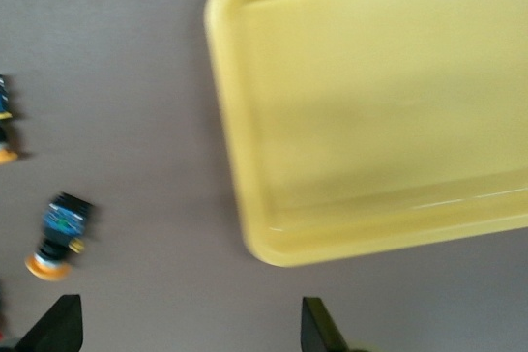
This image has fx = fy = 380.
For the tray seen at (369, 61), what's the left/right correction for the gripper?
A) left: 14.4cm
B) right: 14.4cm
B
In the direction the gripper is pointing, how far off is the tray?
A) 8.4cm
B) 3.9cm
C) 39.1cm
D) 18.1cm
D
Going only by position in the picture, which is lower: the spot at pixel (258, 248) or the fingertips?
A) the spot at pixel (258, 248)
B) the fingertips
B
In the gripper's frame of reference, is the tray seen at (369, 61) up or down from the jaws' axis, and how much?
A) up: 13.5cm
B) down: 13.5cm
A
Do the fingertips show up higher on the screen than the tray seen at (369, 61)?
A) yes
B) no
B
